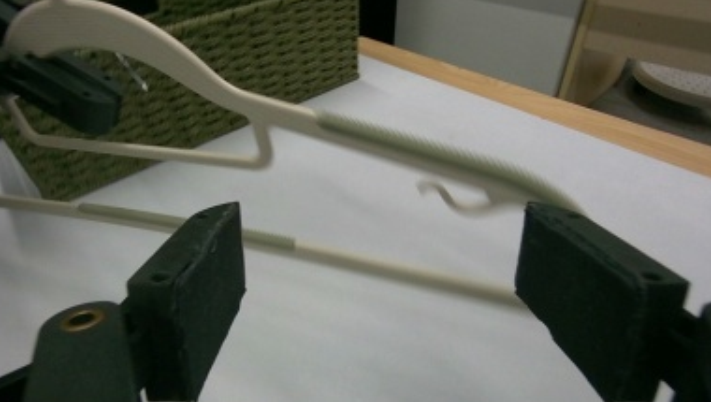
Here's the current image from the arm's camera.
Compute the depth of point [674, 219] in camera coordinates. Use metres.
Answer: 0.312 meters.
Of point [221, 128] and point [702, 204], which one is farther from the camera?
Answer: Point [221, 128].
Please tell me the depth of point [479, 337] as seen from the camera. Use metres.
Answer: 0.245 meters.
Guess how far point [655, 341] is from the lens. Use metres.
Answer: 0.068 meters.
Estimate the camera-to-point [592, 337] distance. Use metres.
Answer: 0.077 meters.
